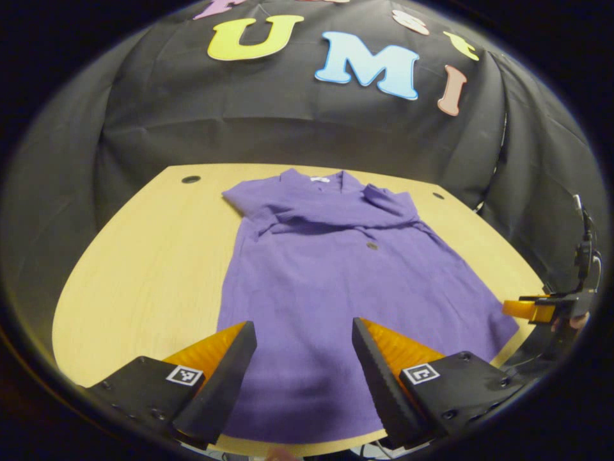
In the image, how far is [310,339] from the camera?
0.195 meters

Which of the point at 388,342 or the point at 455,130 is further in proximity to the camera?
the point at 455,130

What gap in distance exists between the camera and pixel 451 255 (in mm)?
342

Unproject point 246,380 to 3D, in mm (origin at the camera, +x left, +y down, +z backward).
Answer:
(60, 170, -145)

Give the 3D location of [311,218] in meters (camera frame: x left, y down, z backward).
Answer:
(-0.007, -0.023, -0.345)

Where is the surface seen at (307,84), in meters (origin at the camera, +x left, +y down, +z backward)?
(-0.005, -0.561, -0.524)

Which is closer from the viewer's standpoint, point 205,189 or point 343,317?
point 343,317

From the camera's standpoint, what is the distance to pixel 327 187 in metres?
0.568

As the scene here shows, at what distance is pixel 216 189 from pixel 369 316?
48.3 cm

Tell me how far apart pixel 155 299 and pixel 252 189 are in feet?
1.038

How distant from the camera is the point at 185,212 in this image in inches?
15.18

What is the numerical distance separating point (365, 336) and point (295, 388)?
0.117 meters

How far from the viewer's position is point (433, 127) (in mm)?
626

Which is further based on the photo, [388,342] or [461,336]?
[461,336]

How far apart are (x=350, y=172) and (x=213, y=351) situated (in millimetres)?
748

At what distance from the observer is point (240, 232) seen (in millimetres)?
332

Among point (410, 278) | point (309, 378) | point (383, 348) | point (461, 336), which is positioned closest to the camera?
point (383, 348)

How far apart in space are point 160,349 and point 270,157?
70.5cm

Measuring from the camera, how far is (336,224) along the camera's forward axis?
35.5cm

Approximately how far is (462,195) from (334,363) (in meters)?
1.105

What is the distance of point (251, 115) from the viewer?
1.908 ft

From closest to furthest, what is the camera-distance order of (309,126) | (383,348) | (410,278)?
(383,348), (410,278), (309,126)

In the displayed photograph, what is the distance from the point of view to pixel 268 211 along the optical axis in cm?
35.6
